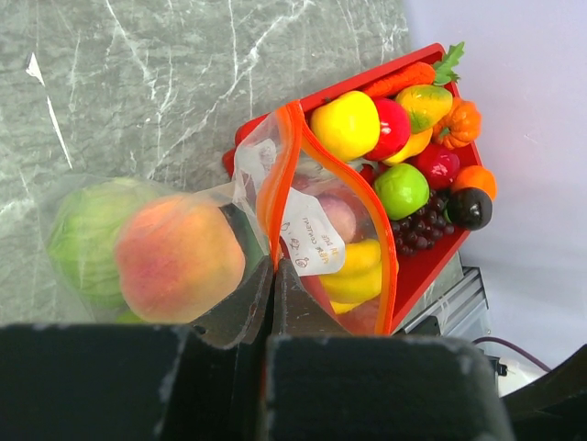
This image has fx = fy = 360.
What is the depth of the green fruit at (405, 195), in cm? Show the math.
True span ≈ 6.8 cm
Edge pixels: (391, 168), (414, 211)
Span in the image = sqrt((414 - 391)^2 + (211 - 168)^2) = 49 px
Distance = focal length * true span / span in the image = 360 * 6.8 / 49 = 50.0 cm
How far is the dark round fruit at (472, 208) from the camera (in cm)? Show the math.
True span ≈ 6.3 cm
Edge pixels: (448, 202), (491, 213)
Span in the image = sqrt((491 - 448)^2 + (213 - 202)^2) = 44 px
Distance = focal length * true span / span in the image = 360 * 6.3 / 44 = 51.5 cm
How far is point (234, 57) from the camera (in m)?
0.42
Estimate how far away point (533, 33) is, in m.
0.55
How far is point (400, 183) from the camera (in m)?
0.49
